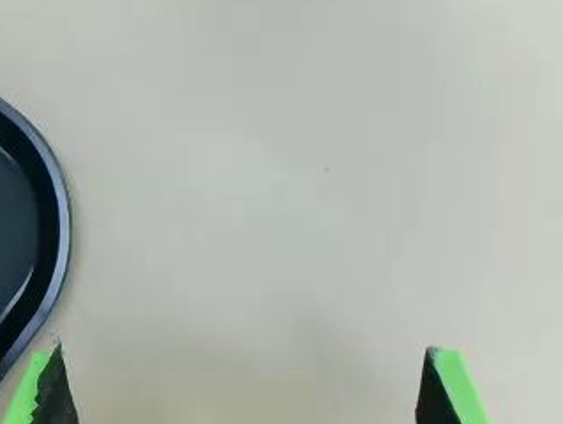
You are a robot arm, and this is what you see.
Operator: Estimate depth: point (92, 161). Measure in cm. Roughly is fine. Use a full sentence.
Robot: In this image, the depth of point (92, 161) is roughly 25 cm.
Operator: Tell me how far into the scene point (297, 170) sits, measured from the camera. Measure in cm. Roughly is fine. Use a full sentence.
Robot: Looking through the camera, point (297, 170) is about 26 cm away.
Operator: Find the distance between point (315, 96) and point (92, 161). Measure in cm. Roughly is fine. Use a full sentence.
Robot: The actual distance between point (315, 96) and point (92, 161) is close to 10 cm.
Operator: How far is point (339, 345) located from point (235, 232) (cm)? Roughly is fine. Use a full sentence.
Robot: Measured point to point, point (339, 345) and point (235, 232) are 6 cm apart.
Operator: Point (82, 214) is how far from point (297, 170) (cm)? Roughly is fine. Use a full sentence.
Robot: The Euclidean distance from point (297, 170) to point (82, 214) measures 9 cm.
Operator: Depth reading at point (339, 345) (cm)? Roughly is fine. Use a full sentence.
Robot: The distance between the lens and point (339, 345) is 26 cm.
Operator: distance from camera to point (315, 96) (cm)? Roughly is fine. Use a full sentence.
Robot: The camera sees point (315, 96) at a depth of 27 cm.
